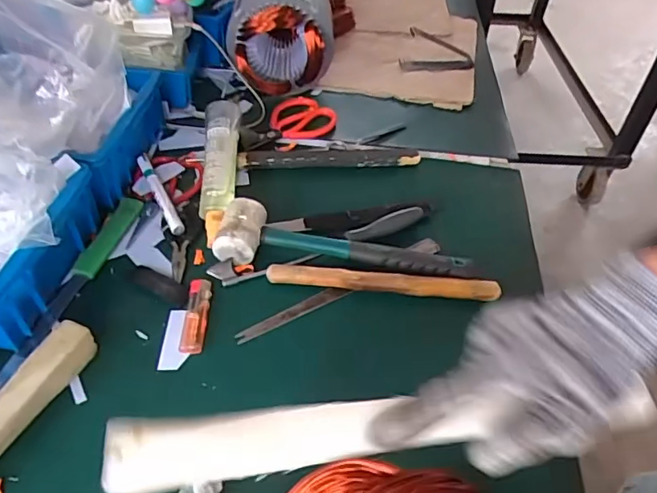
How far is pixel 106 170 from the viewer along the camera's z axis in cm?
61.0

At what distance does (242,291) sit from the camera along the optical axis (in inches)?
22.19

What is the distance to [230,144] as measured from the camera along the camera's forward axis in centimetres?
67.6

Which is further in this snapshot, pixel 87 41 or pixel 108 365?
pixel 87 41

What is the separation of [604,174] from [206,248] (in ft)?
5.042

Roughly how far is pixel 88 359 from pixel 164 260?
0.141 metres

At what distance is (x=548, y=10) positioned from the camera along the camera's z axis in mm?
2192

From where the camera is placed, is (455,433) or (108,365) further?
(108,365)

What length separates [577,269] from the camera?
5.541 feet

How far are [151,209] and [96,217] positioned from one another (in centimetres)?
6.3

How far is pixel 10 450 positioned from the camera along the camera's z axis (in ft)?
1.435

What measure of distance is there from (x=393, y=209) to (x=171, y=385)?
323mm

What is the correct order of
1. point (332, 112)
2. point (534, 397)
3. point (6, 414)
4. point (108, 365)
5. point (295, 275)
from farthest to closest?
point (332, 112)
point (295, 275)
point (108, 365)
point (6, 414)
point (534, 397)

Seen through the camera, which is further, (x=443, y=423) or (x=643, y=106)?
(x=643, y=106)

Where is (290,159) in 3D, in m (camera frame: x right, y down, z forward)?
(-0.051, -0.116, 0.705)

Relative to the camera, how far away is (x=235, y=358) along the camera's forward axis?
1.724ft

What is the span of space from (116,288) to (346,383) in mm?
264

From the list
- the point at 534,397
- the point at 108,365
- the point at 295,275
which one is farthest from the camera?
the point at 295,275

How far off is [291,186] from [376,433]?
0.472 meters

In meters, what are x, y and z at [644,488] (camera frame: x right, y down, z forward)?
(0.315, 0.241, 0.527)

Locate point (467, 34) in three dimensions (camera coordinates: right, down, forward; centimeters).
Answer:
(26.8, -40.7, 101.6)

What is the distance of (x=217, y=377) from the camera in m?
0.516

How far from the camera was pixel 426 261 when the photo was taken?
1.887ft
